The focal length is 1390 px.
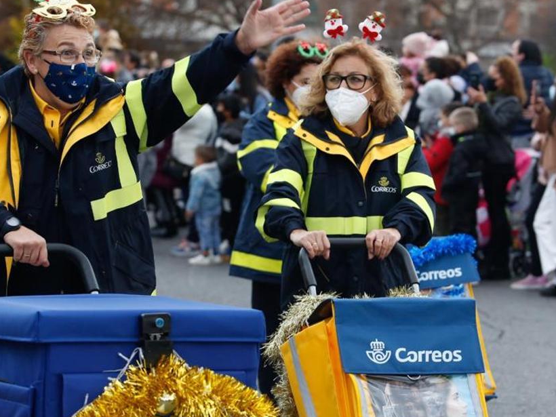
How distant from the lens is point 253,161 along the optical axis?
7.34 meters

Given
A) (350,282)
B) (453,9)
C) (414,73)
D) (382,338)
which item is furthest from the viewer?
(453,9)

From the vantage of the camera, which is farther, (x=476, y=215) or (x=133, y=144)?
(x=476, y=215)

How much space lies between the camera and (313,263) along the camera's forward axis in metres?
5.77

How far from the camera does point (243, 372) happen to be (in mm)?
3735

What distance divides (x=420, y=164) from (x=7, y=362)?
2534 millimetres

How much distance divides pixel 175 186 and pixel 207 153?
1885 millimetres

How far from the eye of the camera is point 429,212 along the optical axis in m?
5.64

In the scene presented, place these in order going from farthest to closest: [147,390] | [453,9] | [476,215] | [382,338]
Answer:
[453,9] > [476,215] > [382,338] > [147,390]

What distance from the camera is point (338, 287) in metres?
5.71

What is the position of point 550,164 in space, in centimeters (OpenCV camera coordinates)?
(244, -39, 1250)

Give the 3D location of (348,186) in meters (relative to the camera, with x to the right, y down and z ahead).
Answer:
(0.29, -0.09, 5.72)

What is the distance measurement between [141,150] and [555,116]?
797 cm

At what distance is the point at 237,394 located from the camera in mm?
3677

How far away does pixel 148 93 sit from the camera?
4.76 metres

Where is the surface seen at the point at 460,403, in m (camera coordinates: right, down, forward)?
(0.59, 0.64, 4.53)

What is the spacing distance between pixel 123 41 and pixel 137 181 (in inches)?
1554

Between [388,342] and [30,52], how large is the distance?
1.58 meters

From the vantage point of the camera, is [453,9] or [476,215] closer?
[476,215]

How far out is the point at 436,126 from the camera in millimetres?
14033

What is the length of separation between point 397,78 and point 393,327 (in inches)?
71.7

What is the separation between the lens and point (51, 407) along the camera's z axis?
3547mm
